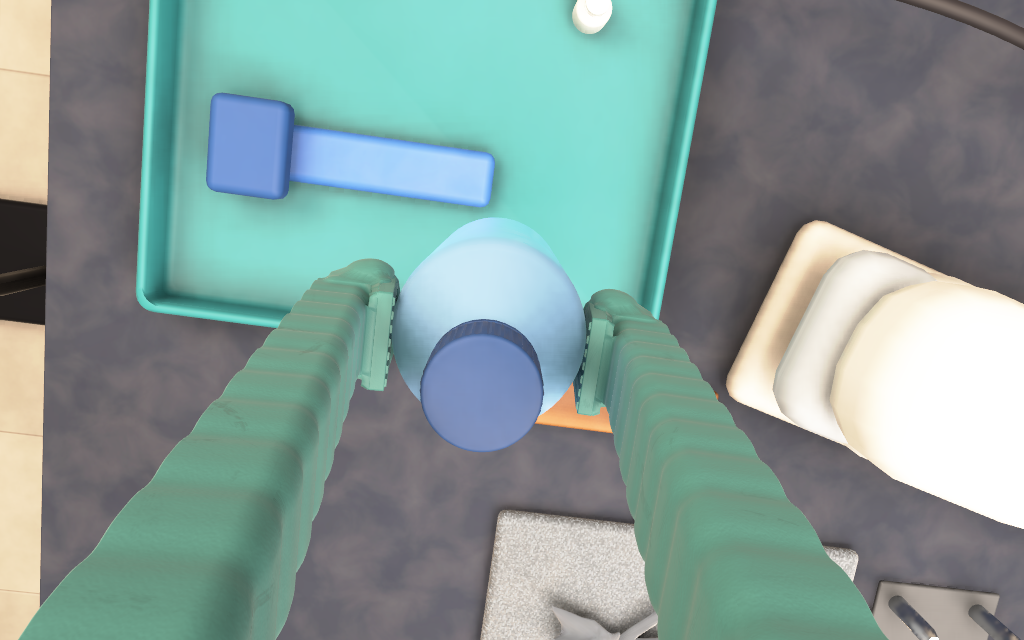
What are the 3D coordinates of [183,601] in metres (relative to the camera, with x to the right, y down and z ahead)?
(-0.038, 0.032, 0.084)

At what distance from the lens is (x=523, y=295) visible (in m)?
0.243

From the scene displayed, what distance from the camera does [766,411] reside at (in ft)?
2.084

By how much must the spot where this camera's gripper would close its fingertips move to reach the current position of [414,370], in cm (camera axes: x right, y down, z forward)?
(-2.4, 1.2, -5.0)

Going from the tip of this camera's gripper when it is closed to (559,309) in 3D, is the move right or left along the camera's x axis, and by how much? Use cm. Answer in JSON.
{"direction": "right", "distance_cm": 2.7}

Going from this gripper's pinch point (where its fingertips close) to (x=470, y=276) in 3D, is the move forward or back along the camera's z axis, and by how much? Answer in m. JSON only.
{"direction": "back", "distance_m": 0.056}

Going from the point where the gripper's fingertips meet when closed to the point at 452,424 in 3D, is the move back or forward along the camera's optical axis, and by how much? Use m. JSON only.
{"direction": "back", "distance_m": 0.102}

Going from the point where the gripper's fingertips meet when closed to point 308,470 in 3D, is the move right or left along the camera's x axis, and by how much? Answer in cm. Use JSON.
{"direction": "left", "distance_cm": 2.9}

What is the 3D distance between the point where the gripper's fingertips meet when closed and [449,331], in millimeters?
87

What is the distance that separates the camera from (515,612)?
678 millimetres

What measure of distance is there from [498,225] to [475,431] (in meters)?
0.157

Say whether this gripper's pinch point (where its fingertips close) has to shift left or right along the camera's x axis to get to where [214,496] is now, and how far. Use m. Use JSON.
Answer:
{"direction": "left", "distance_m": 0.034}

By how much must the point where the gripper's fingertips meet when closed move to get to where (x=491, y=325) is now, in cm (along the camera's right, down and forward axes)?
(0.4, -0.4, -9.5)

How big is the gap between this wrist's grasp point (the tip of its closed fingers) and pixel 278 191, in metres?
0.330

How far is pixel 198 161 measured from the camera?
0.601 metres

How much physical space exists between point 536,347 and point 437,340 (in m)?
0.032

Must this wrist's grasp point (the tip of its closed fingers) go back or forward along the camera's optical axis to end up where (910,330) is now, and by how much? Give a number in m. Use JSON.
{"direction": "forward", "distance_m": 0.130}

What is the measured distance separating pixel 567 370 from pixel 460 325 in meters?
0.059

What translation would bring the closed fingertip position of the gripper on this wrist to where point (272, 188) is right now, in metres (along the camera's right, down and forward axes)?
(-0.174, -0.107, 0.260)

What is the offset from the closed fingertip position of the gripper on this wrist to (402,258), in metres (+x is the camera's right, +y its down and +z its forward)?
(-0.083, -0.058, 0.319)
